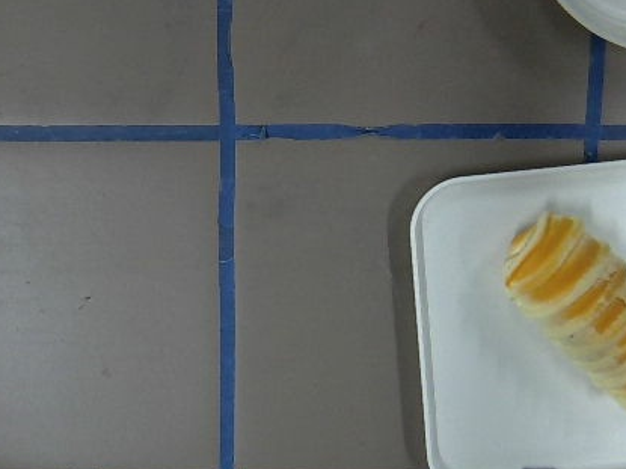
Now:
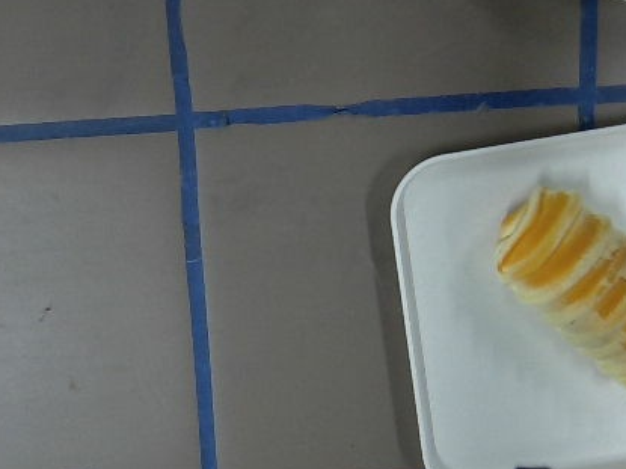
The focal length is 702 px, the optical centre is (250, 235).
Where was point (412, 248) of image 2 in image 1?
[427, 261]
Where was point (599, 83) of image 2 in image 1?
[603, 122]
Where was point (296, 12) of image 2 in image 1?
[335, 41]
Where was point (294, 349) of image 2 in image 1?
[313, 348]
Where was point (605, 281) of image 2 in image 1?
[603, 299]
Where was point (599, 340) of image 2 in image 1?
[595, 353]
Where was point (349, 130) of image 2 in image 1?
[376, 150]
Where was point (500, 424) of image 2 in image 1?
[499, 430]
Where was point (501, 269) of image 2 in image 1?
[509, 284]
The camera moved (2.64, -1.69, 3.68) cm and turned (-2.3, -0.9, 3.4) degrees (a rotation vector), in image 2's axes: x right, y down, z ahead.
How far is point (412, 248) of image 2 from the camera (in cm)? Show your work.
In image 1: (427, 261)
Lens distortion: small
Corrected for the turn = (427, 261) rotated by (2.3, 0.9, -3.4) degrees = (439, 222)
Shift in x = 439 − 412 = 27 px
Pixels from centre = 439 − 250 = 189 px
Depth = (focal length × move right − pixels from centre × move ahead) ÷ shift = (702 × 2.64 − 189 × 3.68) ÷ 27 = (1853.28 − 695.52) ÷ 27 = 1157.76 ÷ 27 = 42.9 cm
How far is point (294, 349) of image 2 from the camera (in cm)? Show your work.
In image 1: (313, 348)
Lens distortion: small
Corrected for the turn = (313, 348) rotated by (2.3, 0.9, -3.4) degrees = (329, 315)
Shift in x = 329 − 294 = 35 px
Pixels from centre = 329 − 250 = 79 px
Depth = (focal length × move right − pixels from centre × move ahead) ÷ shift = (702 × 2.64 − 79 × 3.68) ÷ 35 = (1853.28 − 290.72) ÷ 35 = 1562.56 ÷ 35 = 44.6 cm
